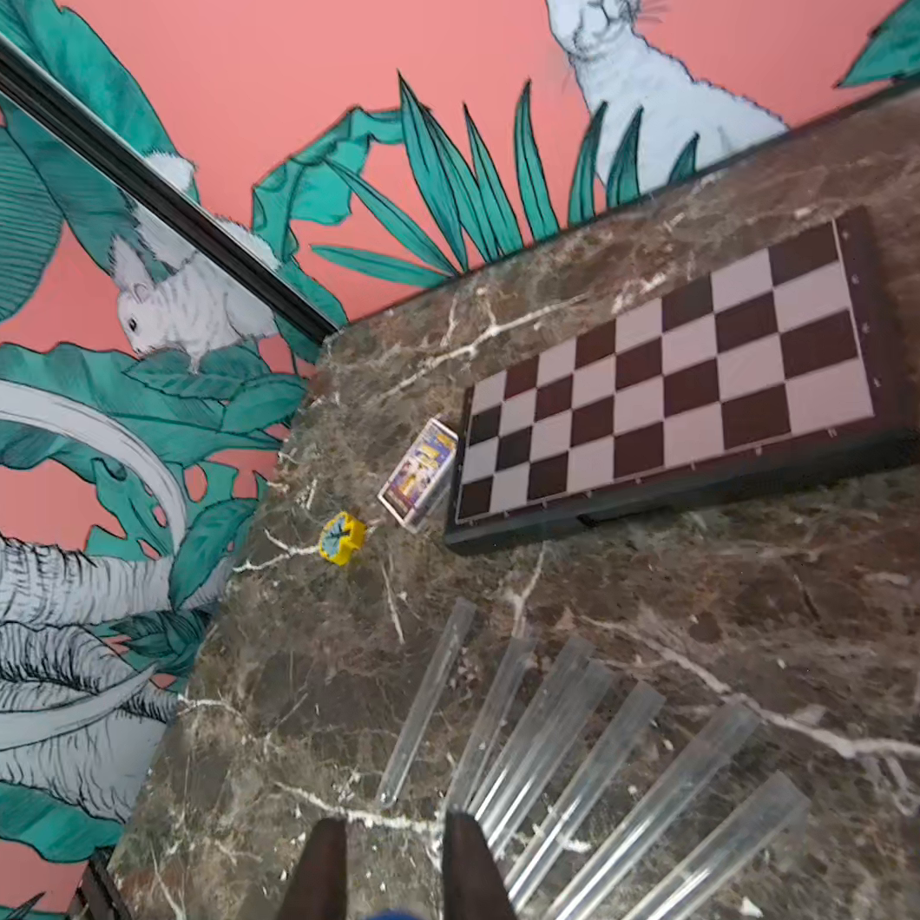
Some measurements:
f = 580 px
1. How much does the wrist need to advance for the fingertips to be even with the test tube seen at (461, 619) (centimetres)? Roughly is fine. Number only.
29
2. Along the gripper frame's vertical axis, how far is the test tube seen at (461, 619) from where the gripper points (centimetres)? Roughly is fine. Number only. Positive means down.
18
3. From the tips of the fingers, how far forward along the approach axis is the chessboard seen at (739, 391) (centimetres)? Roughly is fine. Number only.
26
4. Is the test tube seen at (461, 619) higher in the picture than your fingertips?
yes
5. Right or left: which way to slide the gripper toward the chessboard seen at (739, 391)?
right
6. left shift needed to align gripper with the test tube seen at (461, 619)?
no
